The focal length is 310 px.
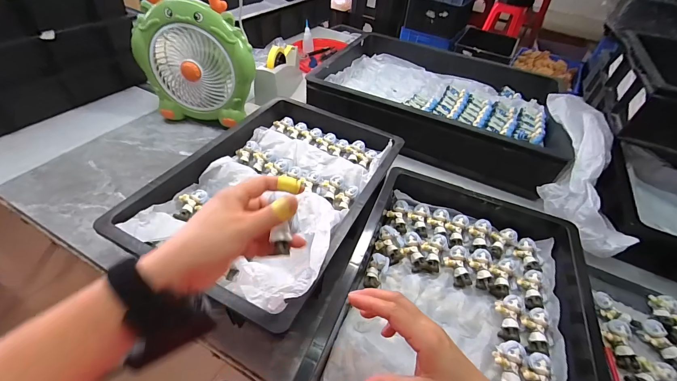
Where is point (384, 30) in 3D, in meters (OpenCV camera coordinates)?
(0.354, -1.221, 2.335)

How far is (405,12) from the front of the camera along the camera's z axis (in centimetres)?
214.3

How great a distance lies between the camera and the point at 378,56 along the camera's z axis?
3.189ft

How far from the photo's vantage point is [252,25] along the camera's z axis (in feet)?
3.336

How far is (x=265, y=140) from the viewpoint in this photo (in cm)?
63.9

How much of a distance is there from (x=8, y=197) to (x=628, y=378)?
40.78 inches

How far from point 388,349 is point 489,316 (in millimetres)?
160

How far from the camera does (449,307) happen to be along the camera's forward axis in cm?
44.4

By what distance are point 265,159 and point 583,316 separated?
54.6 centimetres

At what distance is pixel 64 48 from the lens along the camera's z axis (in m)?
0.686

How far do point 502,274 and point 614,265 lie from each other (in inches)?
8.93

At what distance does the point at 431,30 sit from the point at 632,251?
1.985 meters

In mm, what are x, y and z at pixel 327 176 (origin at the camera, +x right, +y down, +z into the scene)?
(-21, -26, 593)

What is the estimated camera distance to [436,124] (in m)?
0.664

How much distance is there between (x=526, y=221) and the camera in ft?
1.767

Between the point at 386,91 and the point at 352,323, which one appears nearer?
the point at 352,323

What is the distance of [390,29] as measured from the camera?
229.8 centimetres

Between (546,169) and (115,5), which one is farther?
(115,5)

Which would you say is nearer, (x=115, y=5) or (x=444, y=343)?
(x=444, y=343)

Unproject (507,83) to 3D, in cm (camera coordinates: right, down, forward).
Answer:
(48.1, -30.4, 87.0)

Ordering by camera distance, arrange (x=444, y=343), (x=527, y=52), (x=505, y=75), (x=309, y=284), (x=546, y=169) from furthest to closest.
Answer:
1. (x=527, y=52)
2. (x=505, y=75)
3. (x=546, y=169)
4. (x=309, y=284)
5. (x=444, y=343)

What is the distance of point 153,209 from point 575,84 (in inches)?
85.59

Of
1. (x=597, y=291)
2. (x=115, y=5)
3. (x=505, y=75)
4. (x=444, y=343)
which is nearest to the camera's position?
(x=444, y=343)
